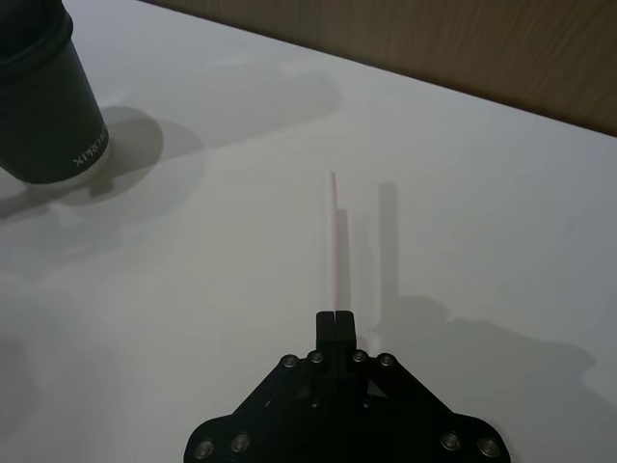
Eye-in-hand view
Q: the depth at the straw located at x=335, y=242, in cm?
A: From where the picture was taken, the straw located at x=335, y=242 is about 23.0 centimeters away.
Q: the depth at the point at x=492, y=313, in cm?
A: From where the picture was taken, the point at x=492, y=313 is about 21.2 centimeters away.
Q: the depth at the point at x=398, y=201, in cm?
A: From where the picture was taken, the point at x=398, y=201 is about 25.2 centimeters away.
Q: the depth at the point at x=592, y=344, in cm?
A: From where the picture was taken, the point at x=592, y=344 is about 20.3 centimeters away.
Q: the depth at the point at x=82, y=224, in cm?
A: From where the picture was taken, the point at x=82, y=224 is about 23.5 centimeters away.
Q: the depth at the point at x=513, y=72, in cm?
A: From where the picture was taken, the point at x=513, y=72 is about 28.4 centimeters away.
